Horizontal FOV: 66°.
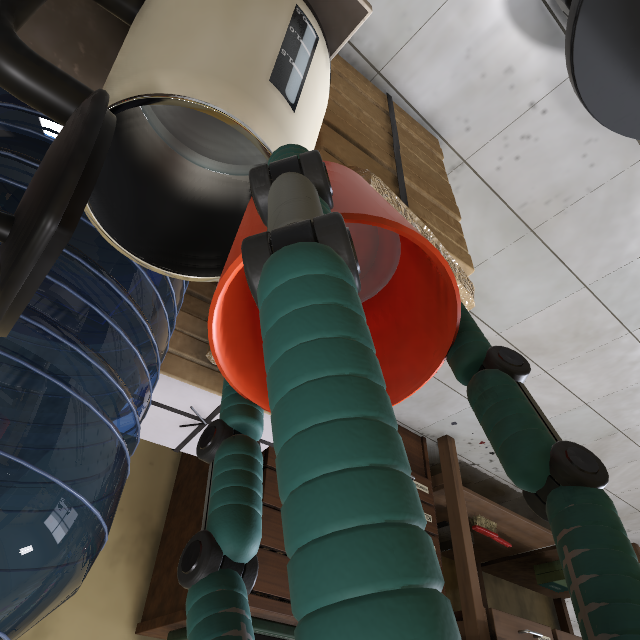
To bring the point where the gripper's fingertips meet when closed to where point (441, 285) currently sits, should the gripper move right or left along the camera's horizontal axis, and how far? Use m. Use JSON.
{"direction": "right", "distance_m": 0.037}

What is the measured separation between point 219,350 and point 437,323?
0.08 meters

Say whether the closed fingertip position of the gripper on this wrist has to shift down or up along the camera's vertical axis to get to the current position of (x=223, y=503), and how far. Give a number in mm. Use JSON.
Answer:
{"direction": "down", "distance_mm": 58}

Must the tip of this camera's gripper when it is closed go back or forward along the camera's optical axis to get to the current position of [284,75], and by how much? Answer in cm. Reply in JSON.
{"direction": "forward", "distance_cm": 11.2}

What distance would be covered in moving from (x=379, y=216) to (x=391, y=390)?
0.239 feet

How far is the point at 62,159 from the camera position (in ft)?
0.54

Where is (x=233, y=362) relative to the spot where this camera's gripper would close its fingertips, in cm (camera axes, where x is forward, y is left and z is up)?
(-0.4, 3.5, -2.0)

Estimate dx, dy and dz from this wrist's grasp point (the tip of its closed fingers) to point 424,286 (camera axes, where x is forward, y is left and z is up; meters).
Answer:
(0.008, -0.035, 0.007)

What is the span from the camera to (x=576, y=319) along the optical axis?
1.56 meters

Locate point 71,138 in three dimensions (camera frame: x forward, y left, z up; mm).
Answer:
(170, 86, 63)

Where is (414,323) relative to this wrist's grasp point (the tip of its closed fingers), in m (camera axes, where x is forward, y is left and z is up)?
(0.015, -0.033, -0.006)

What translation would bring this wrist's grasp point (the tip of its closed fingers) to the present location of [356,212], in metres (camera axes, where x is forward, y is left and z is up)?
(-0.036, -0.006, 0.026)

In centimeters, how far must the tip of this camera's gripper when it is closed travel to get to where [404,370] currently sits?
3.9

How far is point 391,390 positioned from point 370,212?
7.3cm

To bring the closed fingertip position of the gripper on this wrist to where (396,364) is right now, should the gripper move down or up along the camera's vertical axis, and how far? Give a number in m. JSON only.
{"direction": "down", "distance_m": 0.023}

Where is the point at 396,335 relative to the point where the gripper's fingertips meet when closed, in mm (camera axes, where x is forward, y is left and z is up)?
(23, -27, -11)

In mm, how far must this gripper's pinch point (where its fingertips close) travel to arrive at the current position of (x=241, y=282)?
45

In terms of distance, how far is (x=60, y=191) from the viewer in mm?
158

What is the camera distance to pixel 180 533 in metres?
1.60

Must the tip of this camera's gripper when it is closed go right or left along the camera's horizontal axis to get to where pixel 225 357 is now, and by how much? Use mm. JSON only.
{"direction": "left", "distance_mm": 36}
